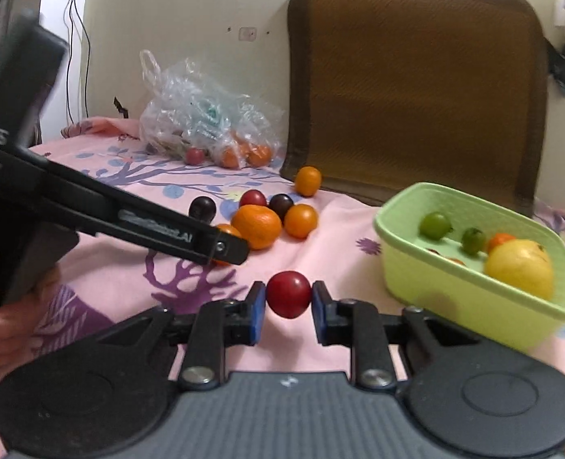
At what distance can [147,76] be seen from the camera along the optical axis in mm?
467

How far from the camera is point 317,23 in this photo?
0.355 metres

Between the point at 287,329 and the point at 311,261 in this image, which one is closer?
the point at 287,329

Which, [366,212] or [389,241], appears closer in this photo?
[389,241]

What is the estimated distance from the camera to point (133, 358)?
0.195ft

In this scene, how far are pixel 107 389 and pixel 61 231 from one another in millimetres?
110

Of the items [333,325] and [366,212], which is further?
[366,212]

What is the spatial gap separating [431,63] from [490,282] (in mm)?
310

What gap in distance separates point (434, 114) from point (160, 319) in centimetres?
39.1

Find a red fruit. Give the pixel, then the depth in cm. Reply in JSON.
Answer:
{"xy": [287, 294], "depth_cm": 13.0}

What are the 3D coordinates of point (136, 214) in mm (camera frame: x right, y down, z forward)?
(-64, -6, 121)

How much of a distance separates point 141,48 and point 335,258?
1.979ft

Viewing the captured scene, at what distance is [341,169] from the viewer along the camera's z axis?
1.395 feet

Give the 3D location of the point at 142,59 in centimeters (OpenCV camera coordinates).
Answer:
(-25.9, -30.8, 44.7)

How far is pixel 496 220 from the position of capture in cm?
25.3

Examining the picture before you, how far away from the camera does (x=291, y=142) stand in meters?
0.459

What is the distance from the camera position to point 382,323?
9.0cm

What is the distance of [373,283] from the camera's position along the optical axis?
21.4 cm
